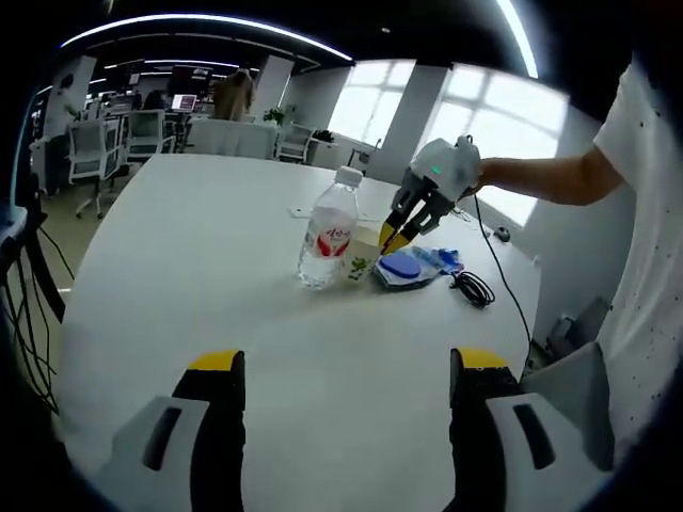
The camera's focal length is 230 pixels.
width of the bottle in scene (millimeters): 55
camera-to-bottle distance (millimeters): 269
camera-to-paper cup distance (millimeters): 327
